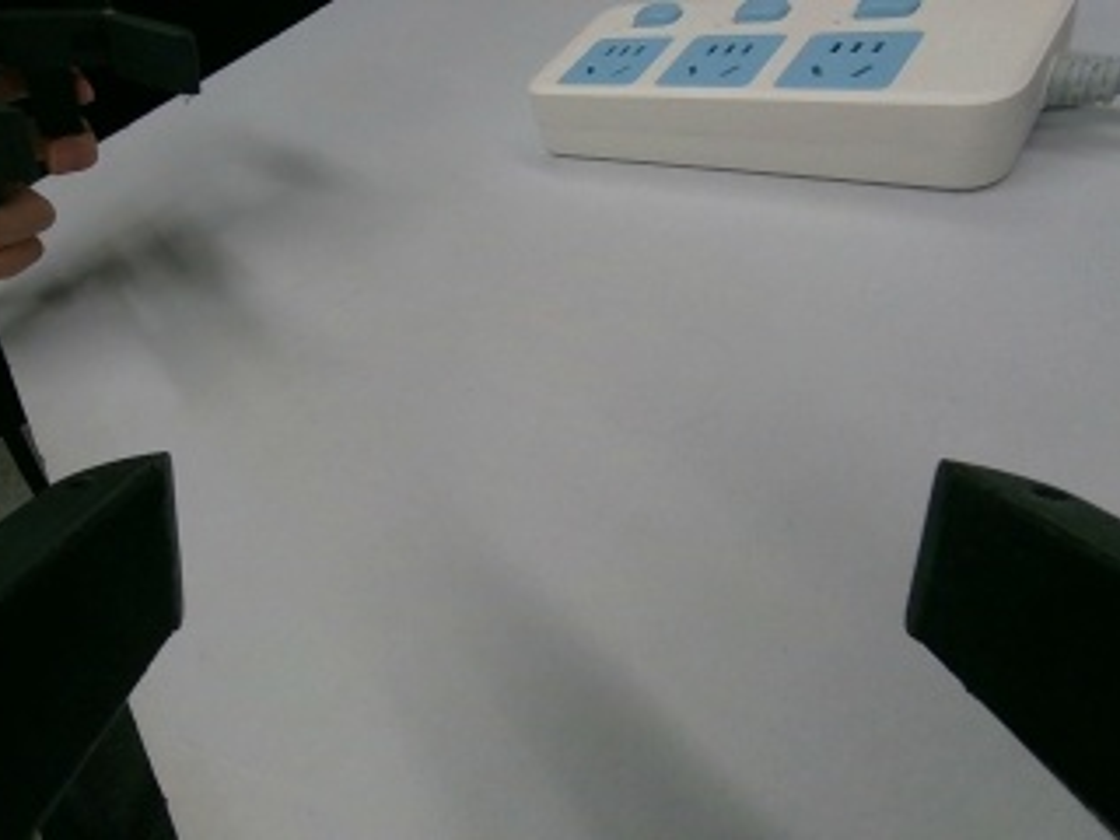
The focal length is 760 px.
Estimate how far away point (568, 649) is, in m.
0.173
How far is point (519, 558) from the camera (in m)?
0.193
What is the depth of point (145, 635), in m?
0.083
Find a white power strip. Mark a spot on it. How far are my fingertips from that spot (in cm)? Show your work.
Where the fingertips would meet: at (524, 464), depth ~ 11.2 cm
White power strip: at (880, 92), depth ~ 21.8 cm
Forward = object depth - fingertip depth = 21.8 - 11.2 = 10.6 cm
Right of the fingertips ~ 11.1 cm
Down from the fingertips ~ -10.1 cm
Straight-line distance = sqrt(forward**2 + right**2 + down**2) = sqrt(10.6**2 + 11.1**2 + (-10.1)**2) = 18.4 cm
